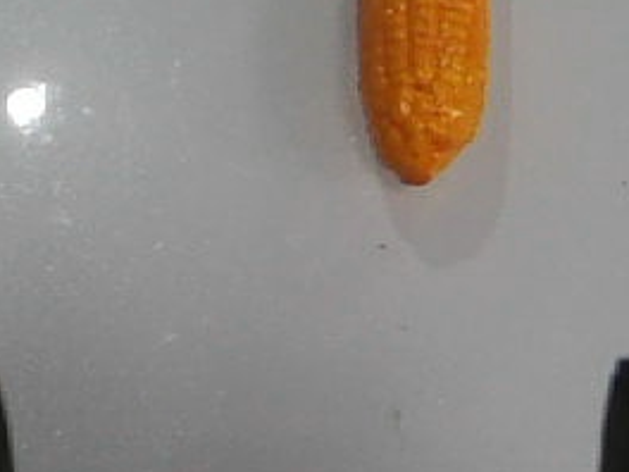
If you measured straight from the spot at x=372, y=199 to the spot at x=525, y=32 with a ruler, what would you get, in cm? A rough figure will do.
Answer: Somewhere around 8 cm.
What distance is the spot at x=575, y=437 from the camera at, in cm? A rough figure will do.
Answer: The spot at x=575, y=437 sits about 33 cm away.
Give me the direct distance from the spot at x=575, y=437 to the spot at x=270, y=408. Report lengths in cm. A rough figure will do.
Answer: Around 8 cm, point to point.
